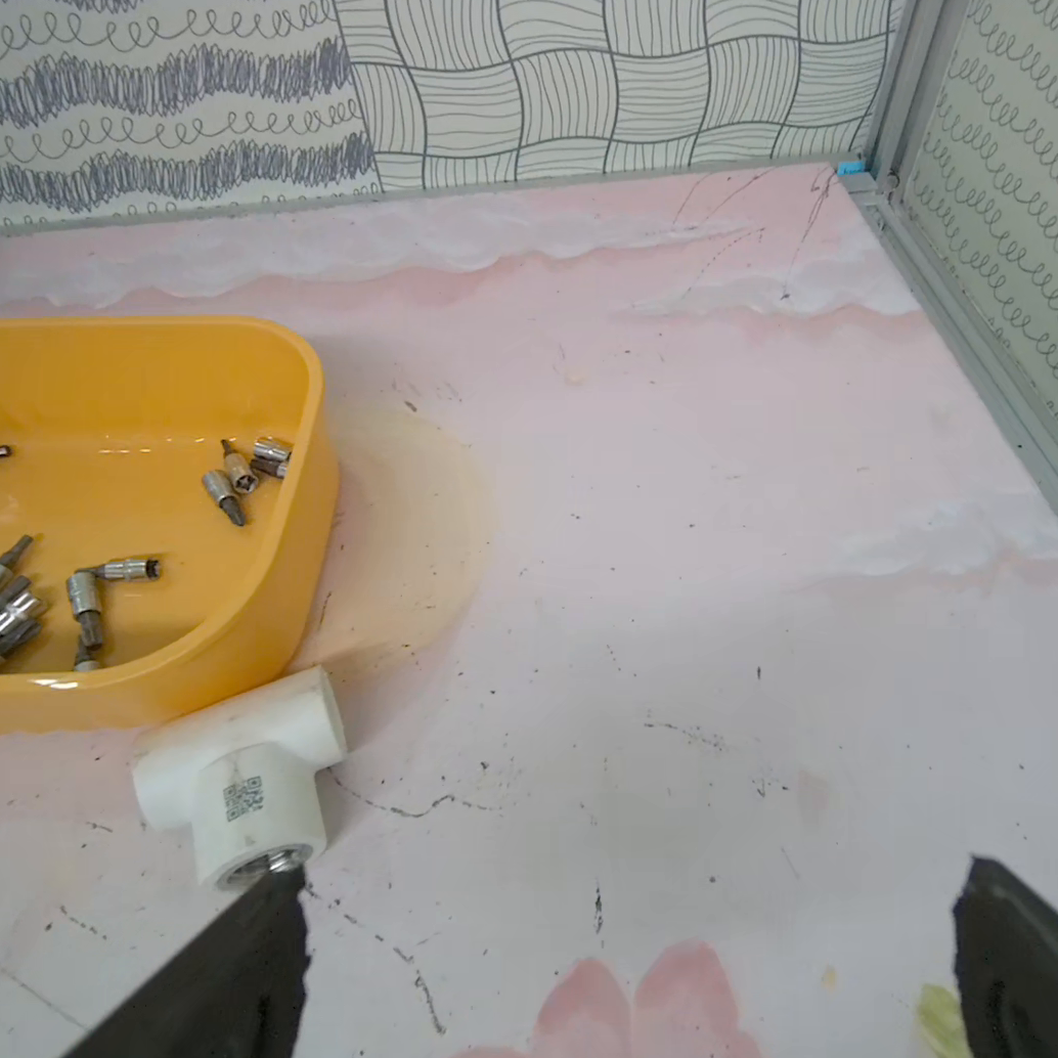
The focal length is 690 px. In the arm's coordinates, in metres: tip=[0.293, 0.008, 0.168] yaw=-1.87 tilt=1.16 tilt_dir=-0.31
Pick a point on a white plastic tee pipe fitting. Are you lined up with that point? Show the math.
White plastic tee pipe fitting: at (226, 767)
Spot straight below the gripper: (609, 1025)
Offset right in the picture ≈ -0.127 m
Offset up in the picture ≈ 0.058 m
Picture right, in the arm's axes = (cos(yaw), sin(yaw)) = (cos(-1.87), sin(-1.87)) = (-0.295, -0.956)
Picture up, in the arm's axes = (-sin(yaw), cos(yaw)) = (0.956, -0.295)
Move = offset right · picture right + offset up · picture up = -0.127 · (-0.295, -0.956) + 0.058 · (0.956, -0.295) = (0.093, 0.104) m
Target = tip + move = (0.293, 0.008) + (0.093, 0.104) = (0.386, 0.112) m
Length of the move = √(0.093² + 0.104²) = 0.140 m
Lined up (within 0.02 m)? 0.140 ≥ 0.02, so no
